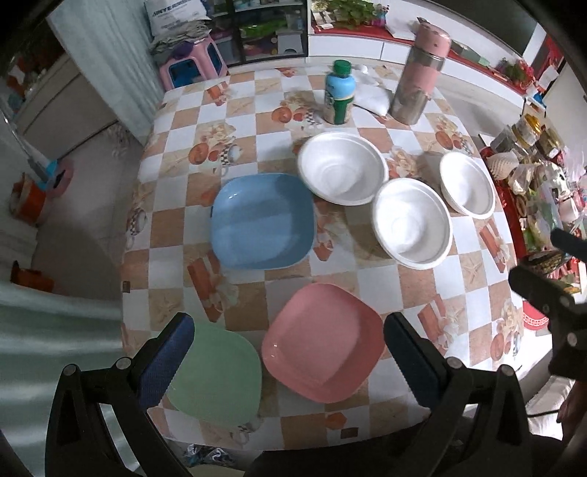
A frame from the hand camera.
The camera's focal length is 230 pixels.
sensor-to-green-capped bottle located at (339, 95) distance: 12 in
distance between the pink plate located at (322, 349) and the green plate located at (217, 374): 6 in
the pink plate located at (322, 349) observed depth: 11 in
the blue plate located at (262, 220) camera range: 12 in
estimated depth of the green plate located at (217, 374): 10 in
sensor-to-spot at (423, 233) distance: 12 in
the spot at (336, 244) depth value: 12 in
